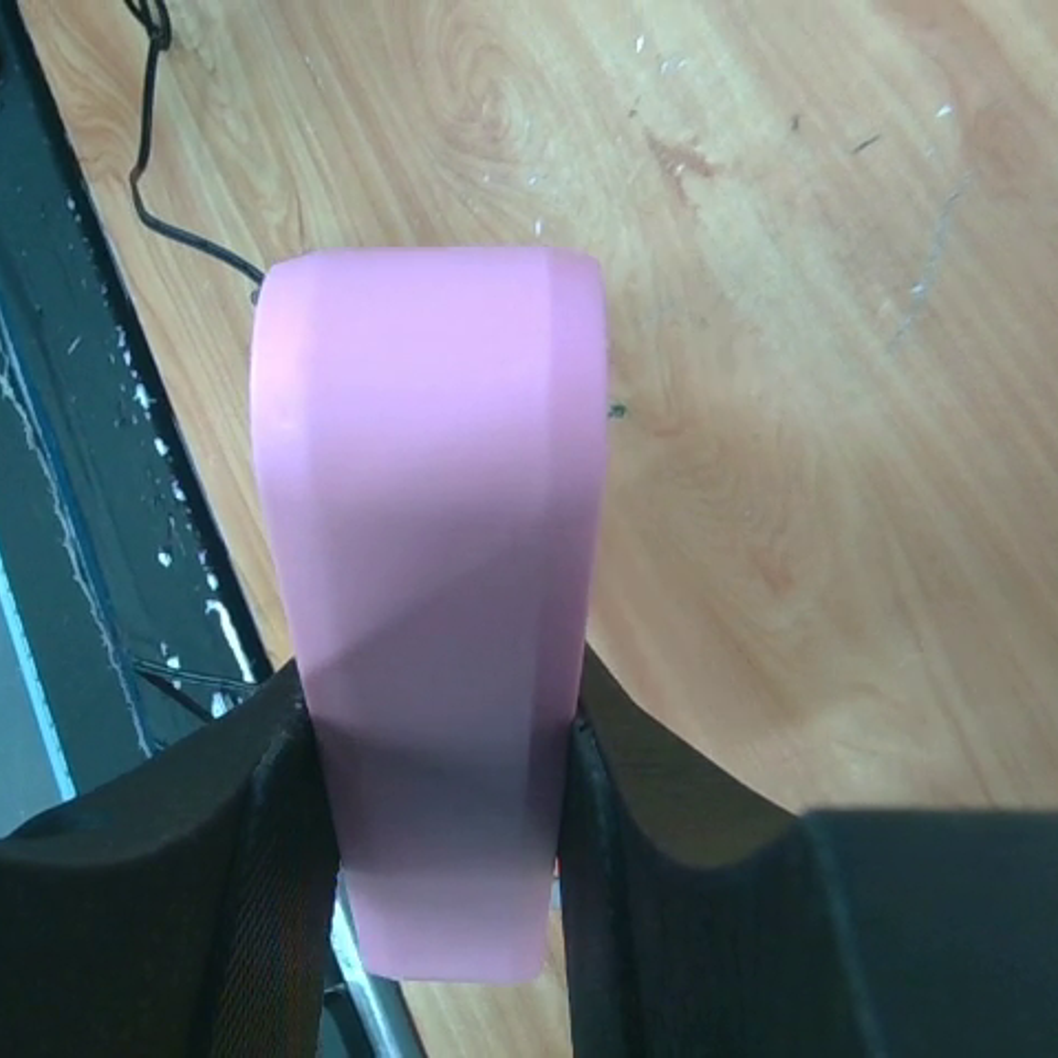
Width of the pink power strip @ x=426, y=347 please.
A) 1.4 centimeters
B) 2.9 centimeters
B) 2.9 centimeters
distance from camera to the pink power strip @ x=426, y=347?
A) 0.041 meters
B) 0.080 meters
B) 0.080 meters
